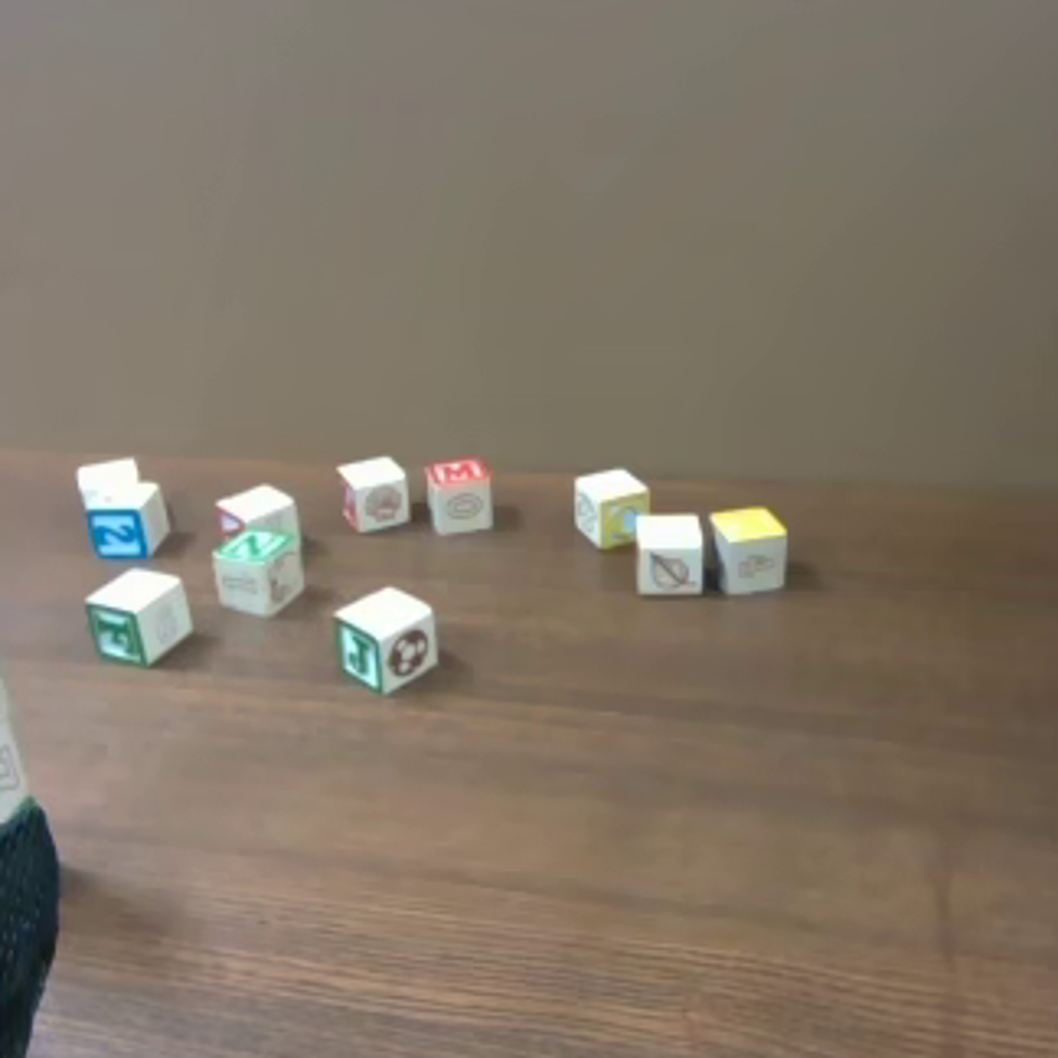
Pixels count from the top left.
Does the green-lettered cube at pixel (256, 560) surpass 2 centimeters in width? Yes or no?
yes
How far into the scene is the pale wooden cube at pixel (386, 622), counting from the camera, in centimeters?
It's 44.3 centimeters away.
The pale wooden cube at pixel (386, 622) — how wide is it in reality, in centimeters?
Close to 4.0 centimeters.
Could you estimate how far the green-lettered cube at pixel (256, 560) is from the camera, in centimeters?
About 49.4 centimeters.
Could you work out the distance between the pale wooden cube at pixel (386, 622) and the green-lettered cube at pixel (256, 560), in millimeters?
roughly 90 millimeters
